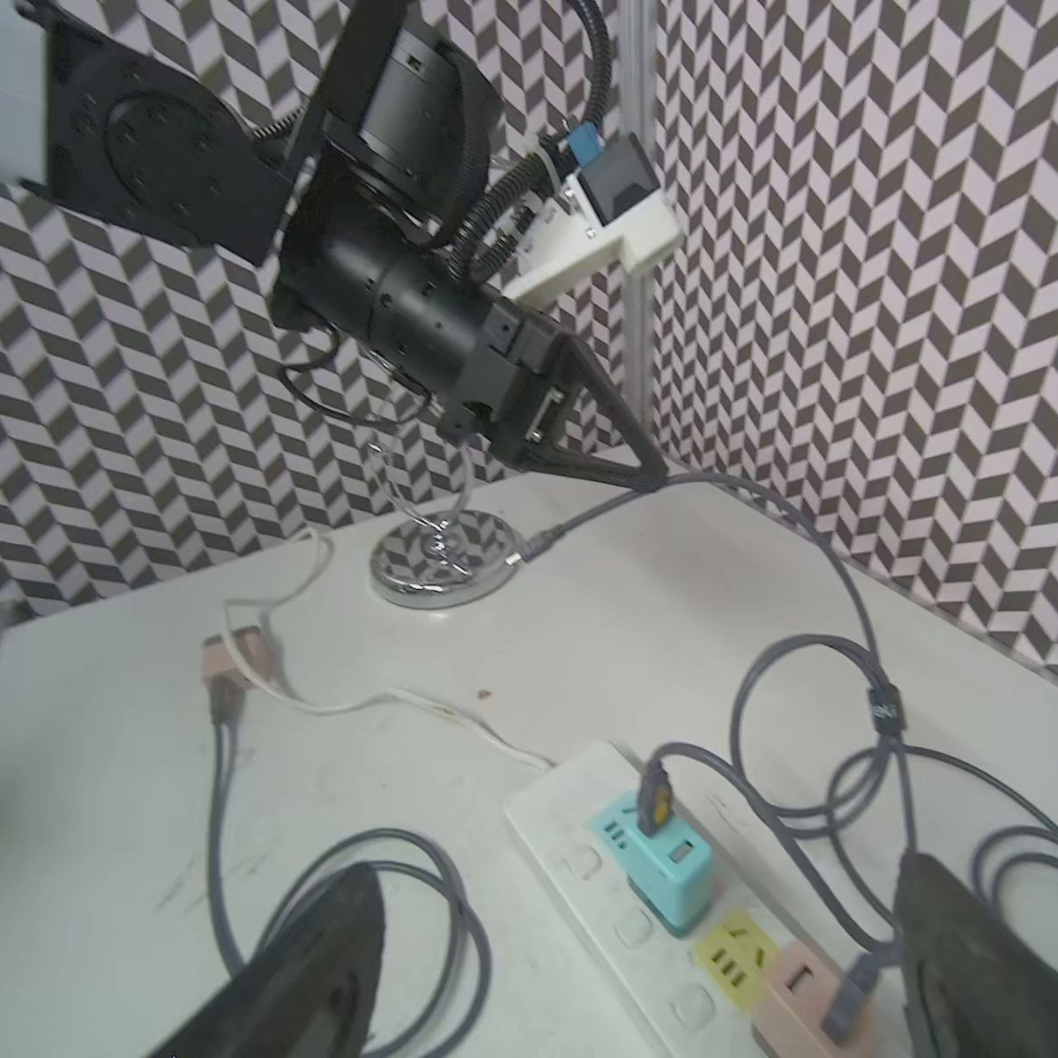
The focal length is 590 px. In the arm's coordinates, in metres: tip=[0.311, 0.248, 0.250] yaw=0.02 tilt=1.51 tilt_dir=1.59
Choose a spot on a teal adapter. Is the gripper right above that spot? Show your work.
Teal adapter: at (649, 852)
Going straight down, the gripper lands: below the image
Offset right in the image ≈ 0.019 m
Offset up in the image ≈ 0.118 m
Image right, in the arm's axes = (cos(yaw), sin(yaw)) = (cos(0.02), sin(0.02)) = (1.000, 0.020)
Image up, in the arm's axes = (-sin(yaw), cos(yaw)) = (-0.020, 1.000)
Move = offset right · image right + offset up · image up = 0.019 · (1.000, 0.020) + 0.118 · (-0.020, 1.000) = (0.017, 0.118) m
New position = tip + move = (0.311, 0.248) + (0.017, 0.118) = (0.328, 0.366) m
Length of the move = √(0.017² + 0.118²) = 0.119 m
Lined up (within 0.02 m)? 0.119 ≥ 0.02, so no
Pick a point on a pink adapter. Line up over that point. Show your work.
Pink adapter: at (805, 994)
Going straight down, the gripper lands: below the image
Offset right in the image ≈ 0.075 m
Offset up in the image ≈ 0.063 m
Image right, in the arm's axes = (cos(yaw), sin(yaw)) = (cos(0.02), sin(0.02)) = (1.000, 0.020)
Image up, in the arm's axes = (-sin(yaw), cos(yaw)) = (-0.020, 1.000)
Move = offset right · image right + offset up · image up = 0.075 · (1.000, 0.020) + 0.063 · (-0.020, 1.000) = (0.074, 0.065) m
New position = tip + move = (0.311, 0.248) + (0.074, 0.065) = (0.385, 0.313) m
Length of the move = √(0.074² + 0.065²) = 0.098 m
Lined up before the move (within 0.02 m)? 0.098 ≥ 0.02, so no
